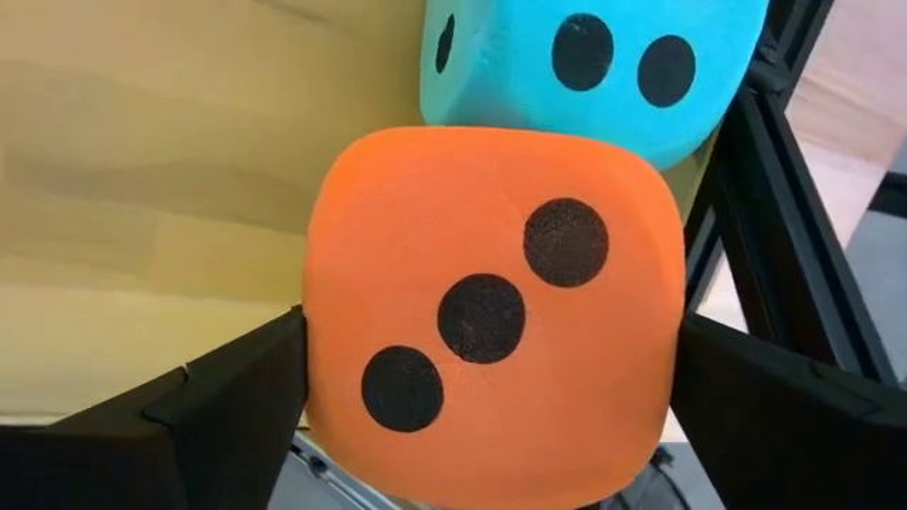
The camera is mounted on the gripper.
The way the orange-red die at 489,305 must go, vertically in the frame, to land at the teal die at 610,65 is up.
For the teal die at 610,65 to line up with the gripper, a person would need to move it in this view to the left.
